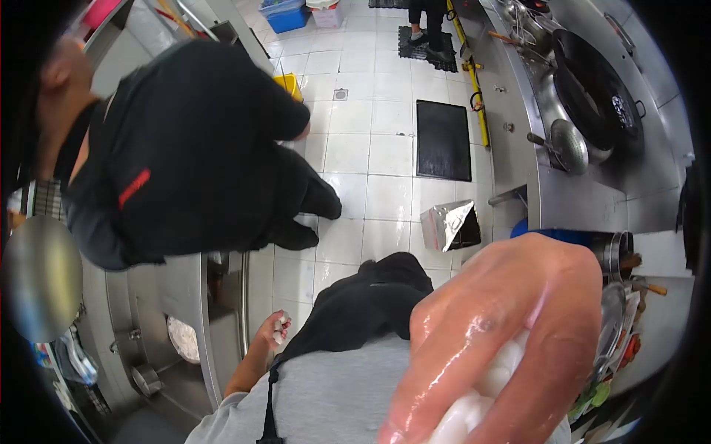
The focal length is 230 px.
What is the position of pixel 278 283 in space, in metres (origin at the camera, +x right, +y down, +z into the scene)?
(-0.506, 0.446, 1.429)

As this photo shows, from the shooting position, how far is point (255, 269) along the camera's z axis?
1446 mm

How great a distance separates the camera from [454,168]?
1409 mm

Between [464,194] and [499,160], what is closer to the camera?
[499,160]

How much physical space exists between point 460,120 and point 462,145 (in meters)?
0.20

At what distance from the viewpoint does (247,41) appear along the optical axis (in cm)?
102.4

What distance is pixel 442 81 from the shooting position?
144.6cm

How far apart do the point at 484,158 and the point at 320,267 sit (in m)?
1.34

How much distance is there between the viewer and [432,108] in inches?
57.71

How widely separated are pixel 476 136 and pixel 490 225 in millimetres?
636

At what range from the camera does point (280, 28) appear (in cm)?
149.4

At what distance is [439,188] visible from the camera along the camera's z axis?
1.40m

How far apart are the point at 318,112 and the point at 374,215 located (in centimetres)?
87.1

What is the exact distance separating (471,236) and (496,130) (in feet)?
1.87

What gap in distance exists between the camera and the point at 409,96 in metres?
1.48

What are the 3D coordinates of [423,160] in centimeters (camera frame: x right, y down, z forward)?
(46.1, -37.4, 143.3)

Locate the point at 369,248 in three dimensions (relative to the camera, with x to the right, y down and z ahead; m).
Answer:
(0.094, 0.194, 1.386)

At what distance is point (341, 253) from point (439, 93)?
1.37 m

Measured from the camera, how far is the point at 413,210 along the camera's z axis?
1409mm
